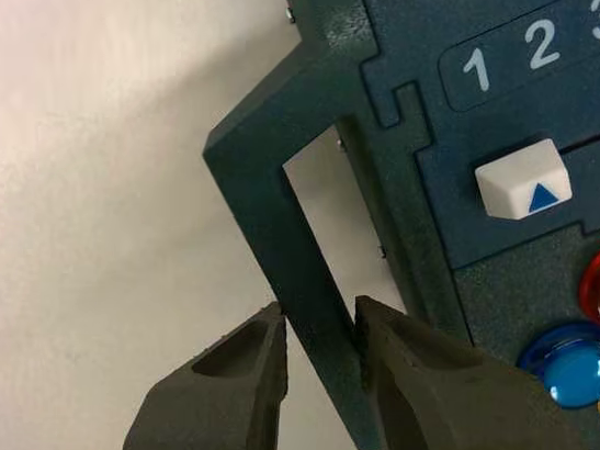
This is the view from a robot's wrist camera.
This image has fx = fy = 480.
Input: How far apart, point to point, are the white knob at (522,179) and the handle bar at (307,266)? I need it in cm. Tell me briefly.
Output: Looks like 5.6 cm.
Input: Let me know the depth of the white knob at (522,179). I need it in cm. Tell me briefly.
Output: It's about 11.4 cm away.
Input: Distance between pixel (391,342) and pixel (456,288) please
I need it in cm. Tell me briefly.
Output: It comes to 4.4 cm.
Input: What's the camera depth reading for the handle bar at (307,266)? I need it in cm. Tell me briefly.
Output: About 12.5 cm.
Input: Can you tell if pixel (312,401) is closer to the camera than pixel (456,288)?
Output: no
